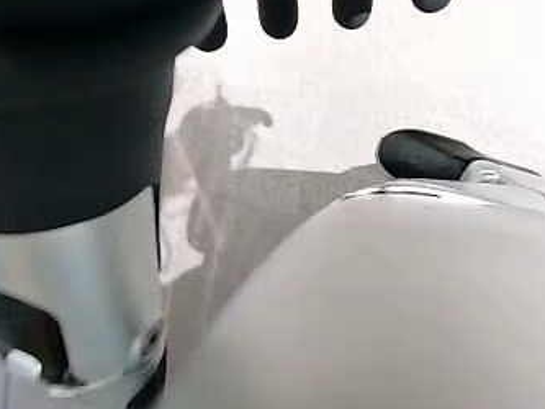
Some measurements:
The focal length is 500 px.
Question: I want to know how far pixel x=225, y=208 is from pixel x=447, y=167. Use mm.
Answer: 351 mm

Question: Check if pixel x=257, y=79 is closer to camera than pixel x=447, y=167.
Answer: no

Question: Depth to pixel x=473, y=87, please. Use mm.
Answer: 606 mm

Question: hey which is further back, pixel x=33, y=44 or pixel x=225, y=208
Answer: pixel x=225, y=208

